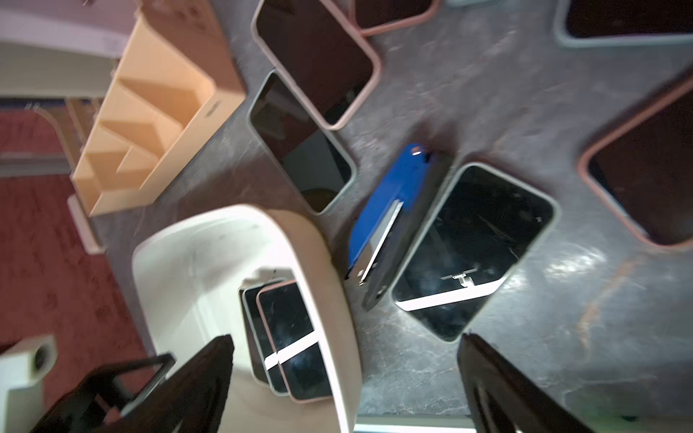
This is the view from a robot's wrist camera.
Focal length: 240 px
the phone at x=280, y=301 offset from gripper (L/R)	8.1 cm to the left
the pink case at x=350, y=29 lateral position vs fingertips	0.5 cm to the right
forward gap from fingertips along the gripper's pointing direction to the pink case at x=350, y=29	20.1 cm
